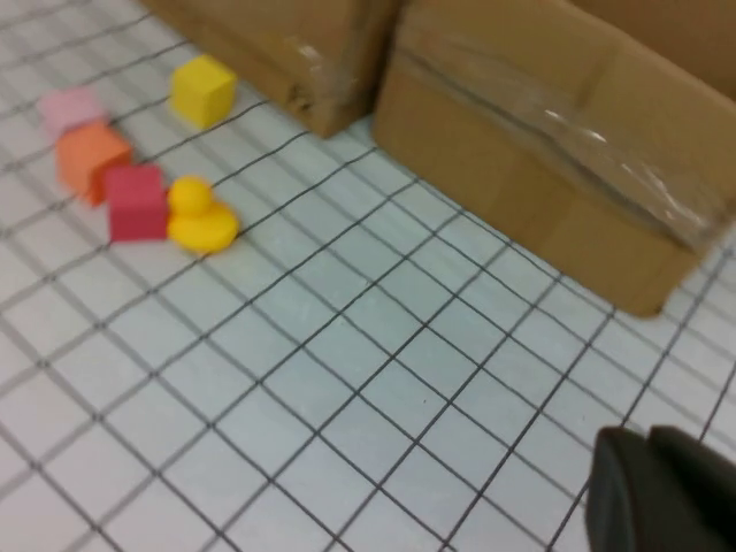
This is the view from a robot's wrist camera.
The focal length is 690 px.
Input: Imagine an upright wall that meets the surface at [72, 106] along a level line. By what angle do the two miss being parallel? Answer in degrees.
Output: 85
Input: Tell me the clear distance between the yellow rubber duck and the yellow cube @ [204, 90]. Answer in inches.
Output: 3.8
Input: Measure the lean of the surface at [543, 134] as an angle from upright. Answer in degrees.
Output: 10
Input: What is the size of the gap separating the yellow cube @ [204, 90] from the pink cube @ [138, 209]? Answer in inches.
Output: 3.5
